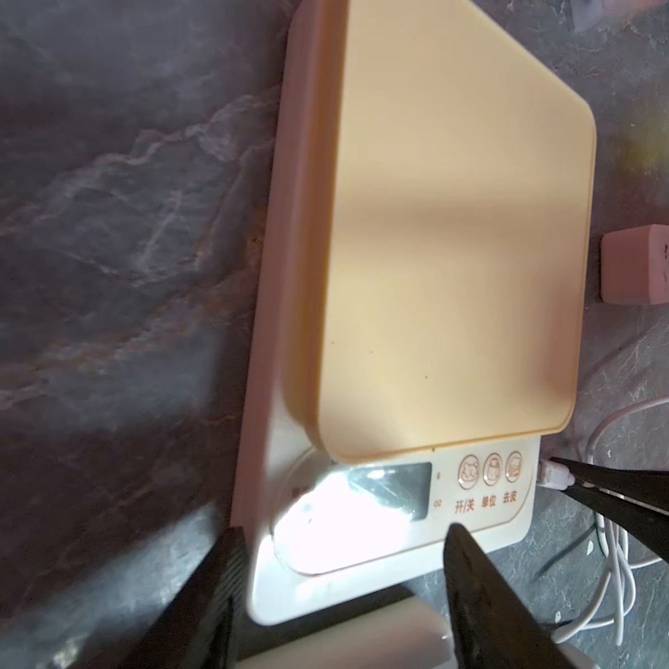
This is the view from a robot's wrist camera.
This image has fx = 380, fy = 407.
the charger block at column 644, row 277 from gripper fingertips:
22.9 centimeters
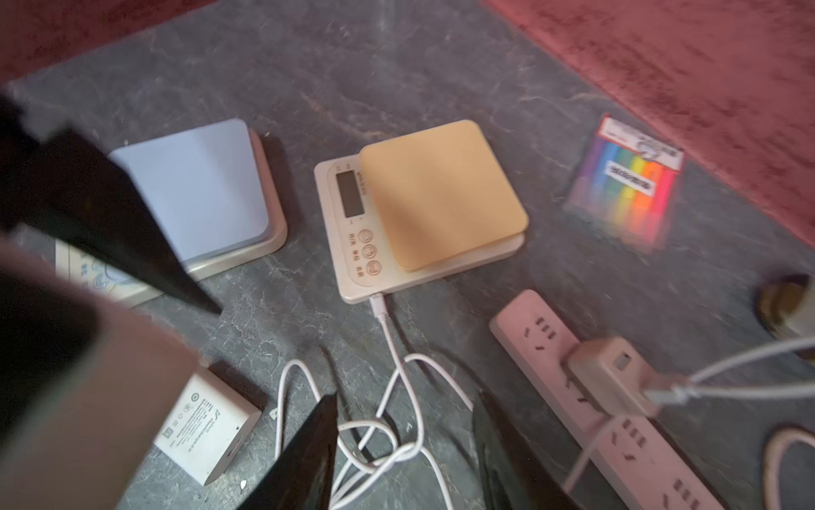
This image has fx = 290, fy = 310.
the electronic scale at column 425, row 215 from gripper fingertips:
17.6 centimeters
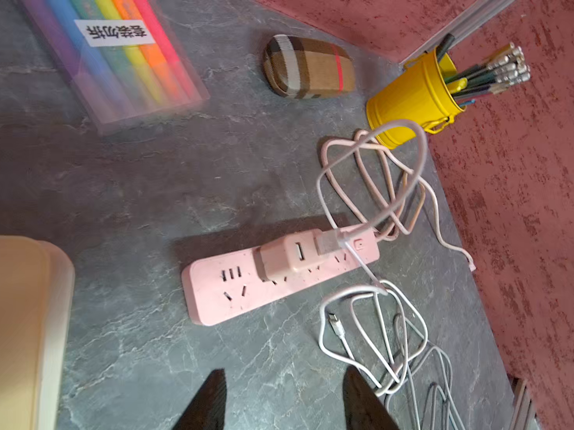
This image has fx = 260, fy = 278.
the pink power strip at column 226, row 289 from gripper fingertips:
10.7 centimeters
